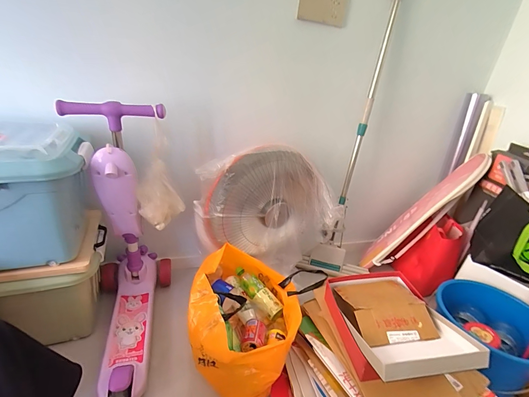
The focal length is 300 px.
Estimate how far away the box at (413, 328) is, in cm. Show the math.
Edges: (345, 349), (488, 349)
Real span ≈ 36.2 cm
Apparent span = 488 - 345 = 143 px
Depth = focal length · real span / apparent span = 300 · 36.2 / 143 = 75.9 cm
